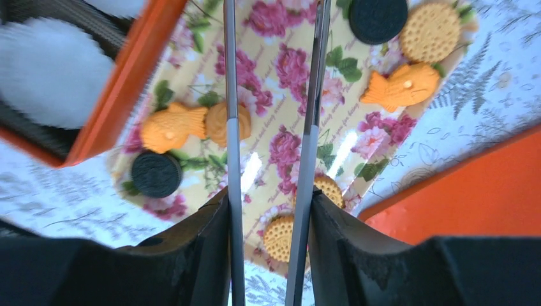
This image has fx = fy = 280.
- For this image, determine the depth of point (x=279, y=25). A rough figure will do.
- About 230 mm.
- For this image, is point (x=355, y=25) less than 480 mm away from the camera? Write 1 for yes and 0 for no.
- 1
- Judge whether point (x=3, y=129) lies more than 400 mm away from the camera. Write 1 for yes and 0 for no.
- 0
- What's the distance to point (x=215, y=43) from the camera position? A rough figure will do.
- About 234 mm.
